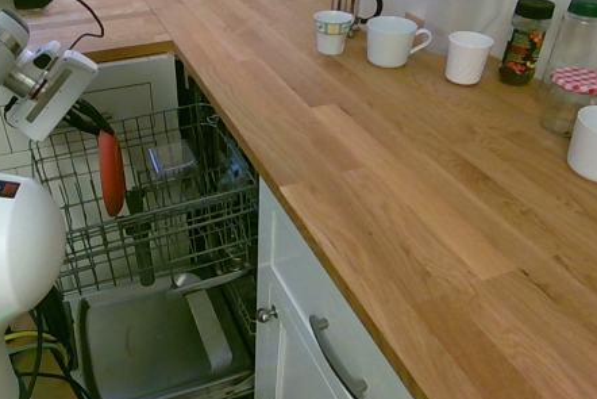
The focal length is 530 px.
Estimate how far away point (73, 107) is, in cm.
105.3
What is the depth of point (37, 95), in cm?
101.2
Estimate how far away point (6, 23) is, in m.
0.885
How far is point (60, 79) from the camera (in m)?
1.018
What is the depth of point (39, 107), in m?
1.040
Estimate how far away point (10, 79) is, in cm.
97.8
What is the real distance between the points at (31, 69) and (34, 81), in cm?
2.3
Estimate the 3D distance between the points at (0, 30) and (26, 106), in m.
0.191
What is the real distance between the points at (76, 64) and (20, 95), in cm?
12.0
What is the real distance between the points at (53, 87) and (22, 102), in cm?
6.8
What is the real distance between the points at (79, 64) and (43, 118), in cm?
13.8
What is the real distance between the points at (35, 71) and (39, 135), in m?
0.145
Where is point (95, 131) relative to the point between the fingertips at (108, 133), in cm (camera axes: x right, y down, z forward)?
-2.3, -0.2, -1.7
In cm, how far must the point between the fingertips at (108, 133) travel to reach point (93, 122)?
4.1
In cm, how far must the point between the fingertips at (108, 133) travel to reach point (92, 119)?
4.7
